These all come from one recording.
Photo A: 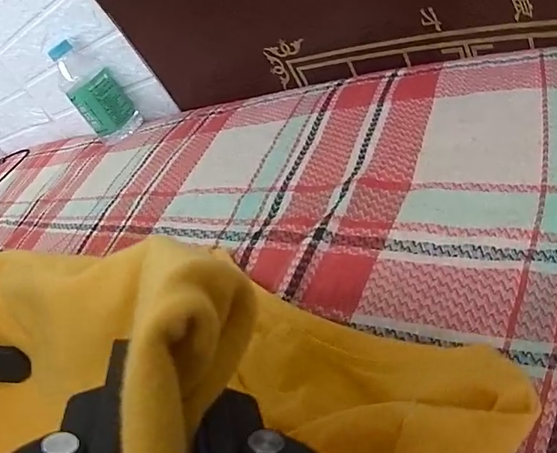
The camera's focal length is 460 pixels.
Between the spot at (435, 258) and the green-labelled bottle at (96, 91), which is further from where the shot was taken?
The green-labelled bottle at (96, 91)

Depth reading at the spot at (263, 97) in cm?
Roughly 42.9 centimetres

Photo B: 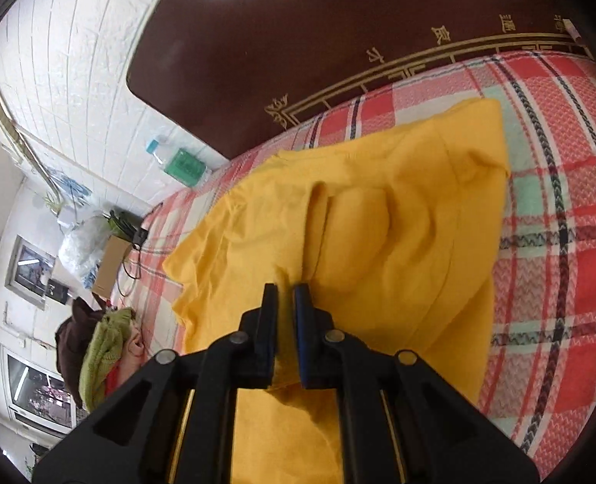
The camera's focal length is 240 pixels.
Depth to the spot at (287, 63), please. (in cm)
Roughly 19.7 centimetres

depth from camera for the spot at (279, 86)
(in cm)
Roughly 23.0 centimetres

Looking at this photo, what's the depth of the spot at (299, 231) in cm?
Roughly 13.6 centimetres

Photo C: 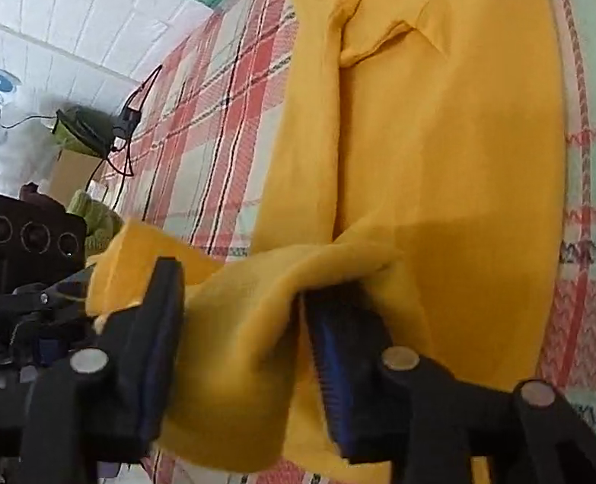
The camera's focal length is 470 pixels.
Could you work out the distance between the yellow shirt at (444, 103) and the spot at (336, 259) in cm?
Roughly 9.4 centimetres

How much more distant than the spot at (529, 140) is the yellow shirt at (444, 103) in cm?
Roughly 2.3 centimetres

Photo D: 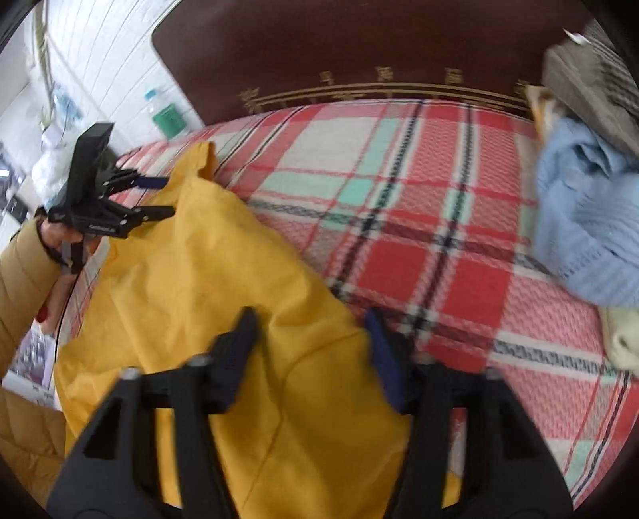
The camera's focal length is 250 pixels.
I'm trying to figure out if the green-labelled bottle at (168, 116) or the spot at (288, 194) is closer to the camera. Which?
The spot at (288, 194)

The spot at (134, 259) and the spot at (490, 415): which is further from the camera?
The spot at (134, 259)

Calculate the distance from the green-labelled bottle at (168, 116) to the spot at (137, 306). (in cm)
Roughly 45.9 centimetres

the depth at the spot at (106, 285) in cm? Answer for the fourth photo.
Roughly 22.9 centimetres

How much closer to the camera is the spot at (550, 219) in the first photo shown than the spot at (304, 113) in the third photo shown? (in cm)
7.8 centimetres

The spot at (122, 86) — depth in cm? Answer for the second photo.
Roughly 25.8 centimetres

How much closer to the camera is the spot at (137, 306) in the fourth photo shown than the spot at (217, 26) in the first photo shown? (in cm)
22.3 centimetres

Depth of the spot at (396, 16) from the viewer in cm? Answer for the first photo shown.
Roughly 31.6 centimetres

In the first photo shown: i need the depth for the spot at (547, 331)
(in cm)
Roughly 16.4 centimetres

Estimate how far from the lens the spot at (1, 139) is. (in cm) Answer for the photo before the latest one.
Roughly 118.4 centimetres

